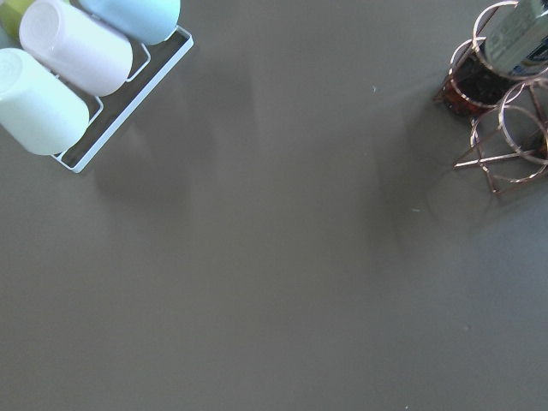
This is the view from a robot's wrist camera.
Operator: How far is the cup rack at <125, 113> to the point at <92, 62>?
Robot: About 11.5 centimeters.
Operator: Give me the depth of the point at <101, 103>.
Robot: About 49.3 centimeters.
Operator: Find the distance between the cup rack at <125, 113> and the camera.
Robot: About 49.9 centimeters.
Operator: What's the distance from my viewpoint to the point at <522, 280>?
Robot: About 45.2 centimeters.
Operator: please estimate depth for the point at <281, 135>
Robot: About 49.5 centimeters.
